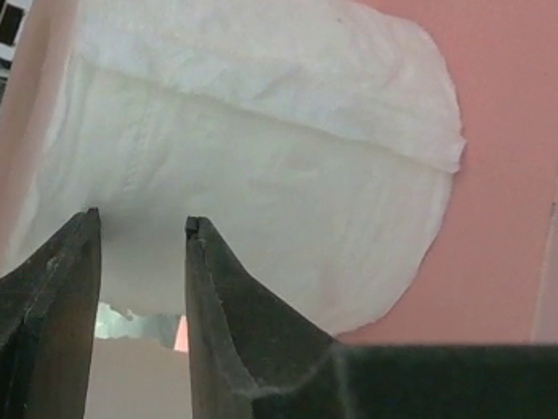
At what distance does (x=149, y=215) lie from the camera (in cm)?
15.3

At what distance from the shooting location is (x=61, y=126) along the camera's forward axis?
13.7 cm

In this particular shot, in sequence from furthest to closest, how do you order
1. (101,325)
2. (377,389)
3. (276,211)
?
1. (101,325)
2. (276,211)
3. (377,389)

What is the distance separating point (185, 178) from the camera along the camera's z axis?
5.99 inches

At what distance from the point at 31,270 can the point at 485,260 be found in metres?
0.109

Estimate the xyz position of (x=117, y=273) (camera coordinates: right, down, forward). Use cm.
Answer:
(-3.8, 1.5, 16.2)

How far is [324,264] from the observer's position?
0.177m

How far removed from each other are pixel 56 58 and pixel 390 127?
0.081 m

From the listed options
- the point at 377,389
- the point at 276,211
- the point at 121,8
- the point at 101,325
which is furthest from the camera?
the point at 101,325

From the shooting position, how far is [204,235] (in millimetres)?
126

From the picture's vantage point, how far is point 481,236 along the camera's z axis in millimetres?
174

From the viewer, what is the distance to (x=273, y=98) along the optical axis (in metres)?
0.155

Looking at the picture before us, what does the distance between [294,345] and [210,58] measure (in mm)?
85

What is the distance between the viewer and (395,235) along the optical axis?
18.1 centimetres

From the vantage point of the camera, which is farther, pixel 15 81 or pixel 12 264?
pixel 15 81

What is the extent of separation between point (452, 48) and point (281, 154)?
0.213 feet

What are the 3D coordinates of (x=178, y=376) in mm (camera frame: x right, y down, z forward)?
(-28, 45, 191)

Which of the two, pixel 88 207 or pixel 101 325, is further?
pixel 101 325

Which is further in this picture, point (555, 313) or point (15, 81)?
point (15, 81)

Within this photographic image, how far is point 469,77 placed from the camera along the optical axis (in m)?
0.187

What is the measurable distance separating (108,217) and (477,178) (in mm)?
90

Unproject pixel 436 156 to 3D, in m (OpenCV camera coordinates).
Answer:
(0.038, -0.014, 0.179)
